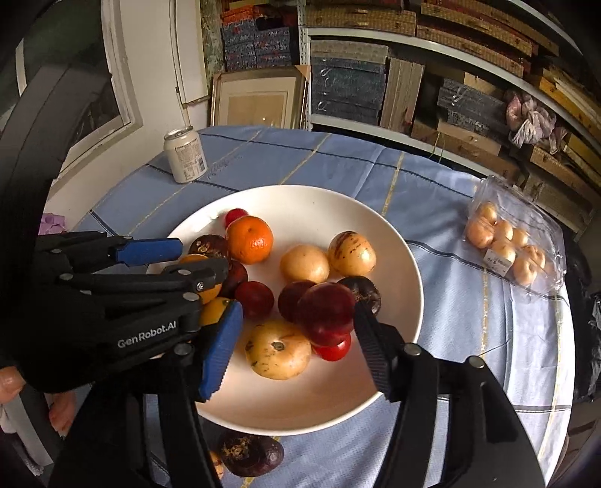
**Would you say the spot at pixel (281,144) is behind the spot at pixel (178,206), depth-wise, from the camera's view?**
Yep.

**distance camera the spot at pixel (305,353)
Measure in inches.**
Depth: 5.6 inches.

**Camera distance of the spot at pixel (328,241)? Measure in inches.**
The camera is 9.9 inches from the spot at pixel (328,241).

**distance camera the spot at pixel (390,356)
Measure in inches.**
Roughly 2.9 inches.

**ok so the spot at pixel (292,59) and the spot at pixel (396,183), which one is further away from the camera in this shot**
The spot at pixel (292,59), by depth.

